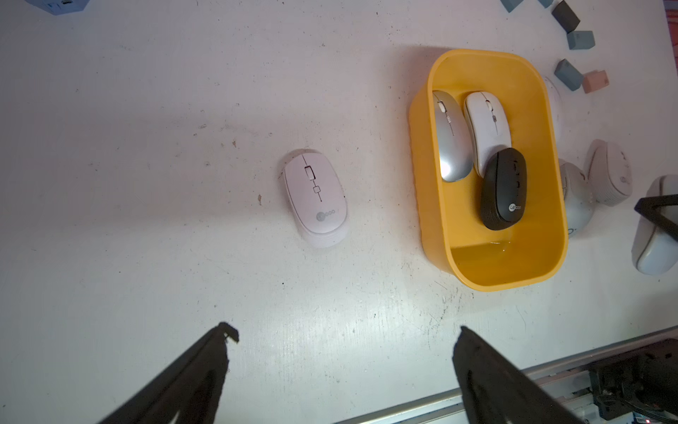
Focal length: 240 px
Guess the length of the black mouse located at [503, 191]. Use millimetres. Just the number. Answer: 95
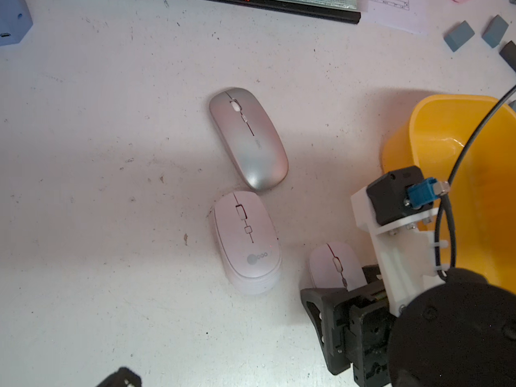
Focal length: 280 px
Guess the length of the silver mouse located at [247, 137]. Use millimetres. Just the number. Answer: 112
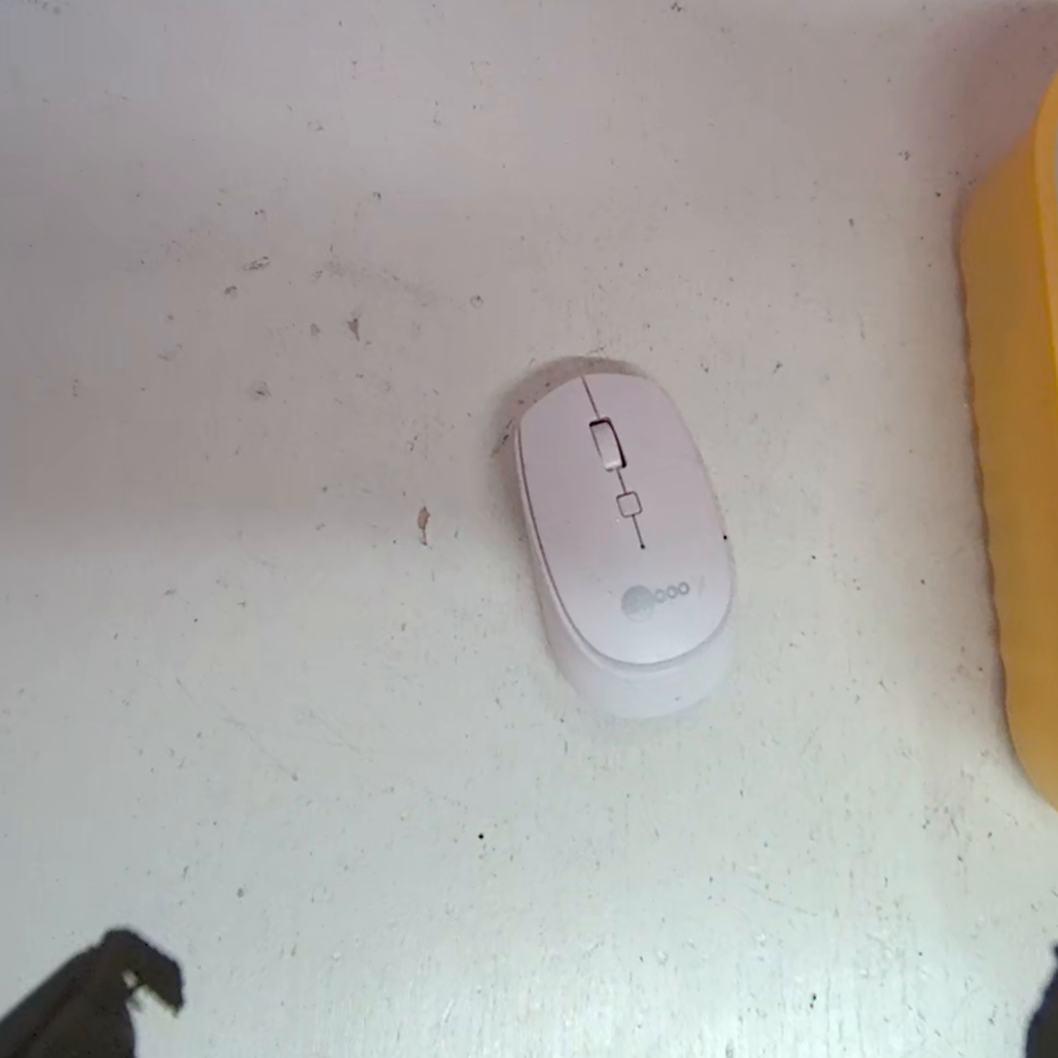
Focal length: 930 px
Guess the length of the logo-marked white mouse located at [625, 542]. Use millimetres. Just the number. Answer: 103
